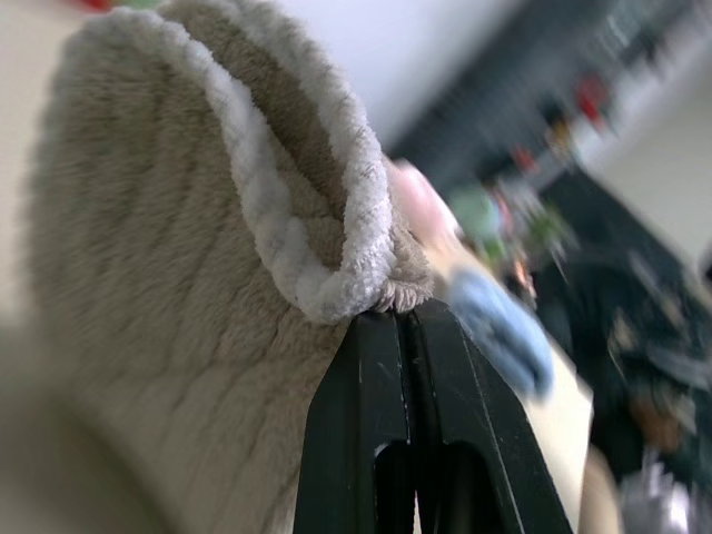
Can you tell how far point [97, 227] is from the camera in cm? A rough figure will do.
The camera is 12 centimeters from point [97, 227].

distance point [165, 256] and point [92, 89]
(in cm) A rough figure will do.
That's roughly 5 centimeters.

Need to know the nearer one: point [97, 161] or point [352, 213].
Point [352, 213] is in front.

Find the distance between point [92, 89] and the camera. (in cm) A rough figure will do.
Around 11 centimeters.

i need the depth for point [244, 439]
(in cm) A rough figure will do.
The depth is 10 centimeters.

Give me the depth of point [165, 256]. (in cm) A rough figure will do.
It's about 12 centimeters away.

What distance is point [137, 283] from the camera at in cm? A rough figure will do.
About 12 centimeters from the camera.

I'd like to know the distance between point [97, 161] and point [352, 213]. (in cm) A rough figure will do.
About 8 centimeters, straight-line.

